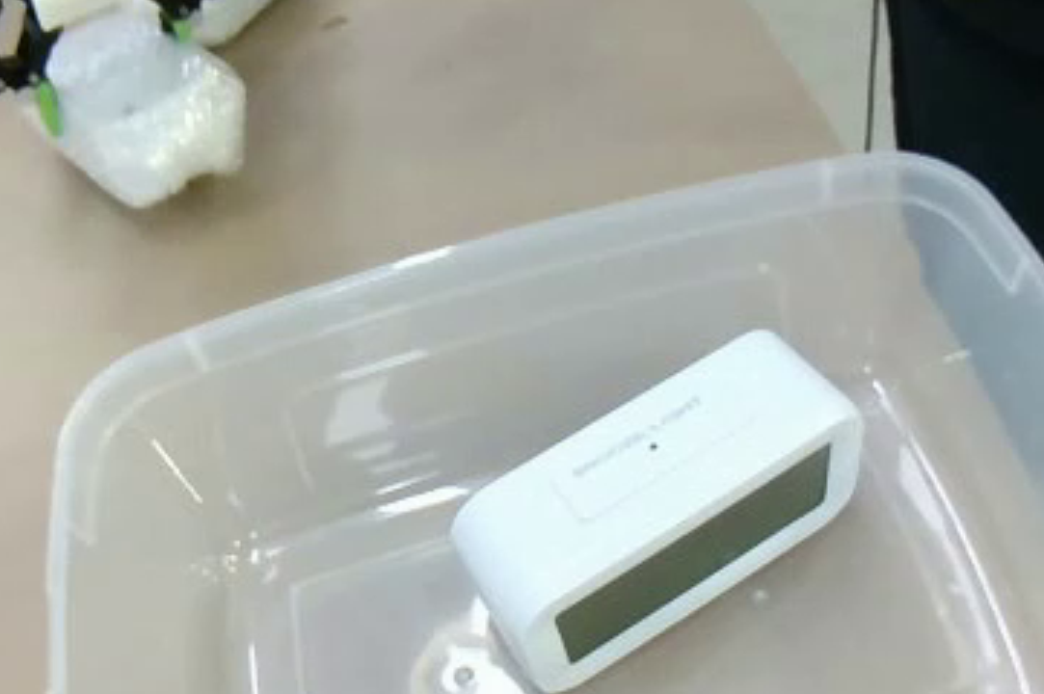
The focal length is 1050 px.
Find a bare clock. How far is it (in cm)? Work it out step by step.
Pixel: (657, 498)
Endpoints: (490, 611), (845, 398)
Size in the image = √((845 - 490)² + (611 - 398)²) = 414 px
True size ≈ 13.2 cm
Depth = focal length × true size / size in the image = 1050 × 13.2 / 414 = 33.5 cm
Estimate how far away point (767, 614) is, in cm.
36.9
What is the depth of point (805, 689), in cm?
35.2
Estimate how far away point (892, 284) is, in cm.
37.9
